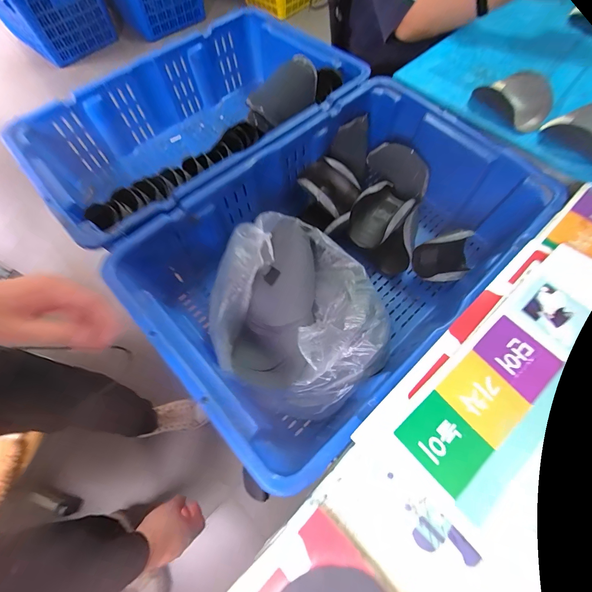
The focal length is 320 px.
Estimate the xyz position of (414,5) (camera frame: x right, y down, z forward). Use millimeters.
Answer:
(293, -715, 778)

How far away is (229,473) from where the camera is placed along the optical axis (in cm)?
100.7

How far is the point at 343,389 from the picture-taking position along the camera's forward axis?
483 millimetres

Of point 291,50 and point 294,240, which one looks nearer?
point 294,240

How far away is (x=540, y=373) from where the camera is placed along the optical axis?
38.3 centimetres

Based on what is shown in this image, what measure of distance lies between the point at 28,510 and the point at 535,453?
129.5 cm

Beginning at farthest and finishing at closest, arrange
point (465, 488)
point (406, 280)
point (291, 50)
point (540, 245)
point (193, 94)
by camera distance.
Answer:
point (193, 94), point (291, 50), point (406, 280), point (540, 245), point (465, 488)

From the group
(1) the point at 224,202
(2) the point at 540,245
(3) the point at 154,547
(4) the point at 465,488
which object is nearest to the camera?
(4) the point at 465,488

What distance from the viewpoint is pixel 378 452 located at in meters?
0.351

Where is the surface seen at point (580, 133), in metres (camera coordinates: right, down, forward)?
(0.512, -0.293, 0.566)

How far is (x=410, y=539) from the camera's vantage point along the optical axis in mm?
320

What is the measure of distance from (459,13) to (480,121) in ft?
1.212

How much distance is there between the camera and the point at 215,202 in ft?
1.860

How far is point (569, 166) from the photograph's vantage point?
558mm

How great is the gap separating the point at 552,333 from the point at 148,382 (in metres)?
1.095

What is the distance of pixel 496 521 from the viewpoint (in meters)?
0.322

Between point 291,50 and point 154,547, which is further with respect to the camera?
point 291,50

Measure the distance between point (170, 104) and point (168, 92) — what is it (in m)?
0.028

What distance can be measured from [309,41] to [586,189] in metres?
0.640

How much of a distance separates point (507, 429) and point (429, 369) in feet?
0.330

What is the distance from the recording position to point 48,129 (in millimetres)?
695

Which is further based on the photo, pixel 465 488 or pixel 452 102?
pixel 452 102

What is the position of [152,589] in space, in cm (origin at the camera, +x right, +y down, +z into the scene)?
(-40.5, 82.6, 88.8)
